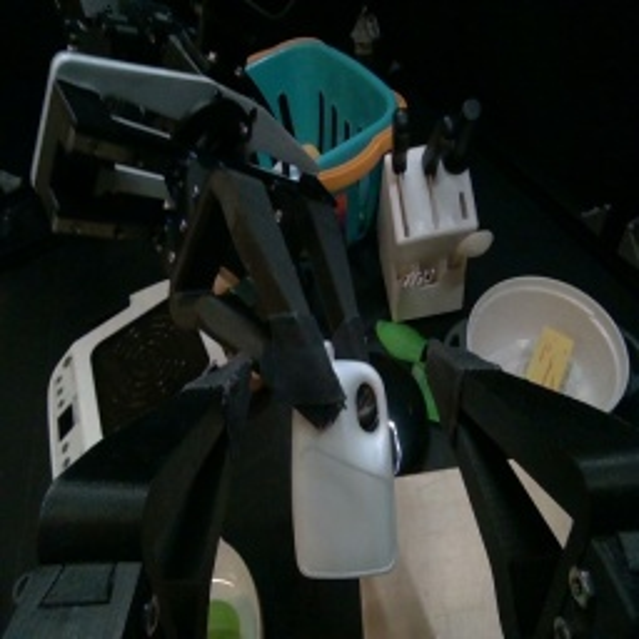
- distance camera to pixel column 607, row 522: 7.1cm
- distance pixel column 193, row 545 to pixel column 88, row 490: 4.0cm
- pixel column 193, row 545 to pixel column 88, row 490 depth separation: 3.2cm
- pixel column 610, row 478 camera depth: 7.2cm
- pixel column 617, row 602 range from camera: 6.5cm
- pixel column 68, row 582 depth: 6.9cm
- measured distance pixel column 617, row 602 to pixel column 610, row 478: 1.6cm
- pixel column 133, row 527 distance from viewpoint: 6.9cm
